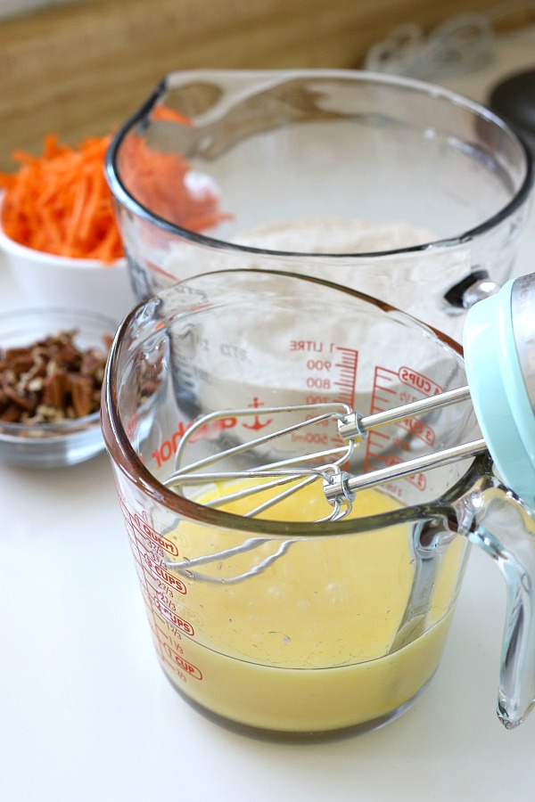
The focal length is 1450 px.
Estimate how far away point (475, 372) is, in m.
0.484
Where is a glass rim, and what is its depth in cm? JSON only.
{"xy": [264, 525], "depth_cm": 49.2}
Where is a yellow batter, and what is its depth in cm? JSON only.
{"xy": [303, 625], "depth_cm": 53.6}
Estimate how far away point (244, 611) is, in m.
0.536
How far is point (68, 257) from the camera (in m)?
0.783
